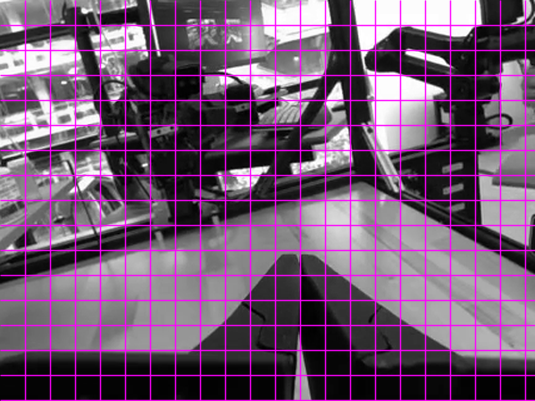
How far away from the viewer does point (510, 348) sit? around 12.6 in
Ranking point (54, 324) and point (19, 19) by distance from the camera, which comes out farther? point (19, 19)
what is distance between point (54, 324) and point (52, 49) around 113.7 in
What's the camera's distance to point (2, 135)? around 112.1 in
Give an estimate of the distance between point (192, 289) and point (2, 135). around 117.9 in
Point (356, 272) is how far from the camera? around 18.7 in
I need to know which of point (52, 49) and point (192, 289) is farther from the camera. point (52, 49)
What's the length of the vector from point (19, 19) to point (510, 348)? around 133.0 in
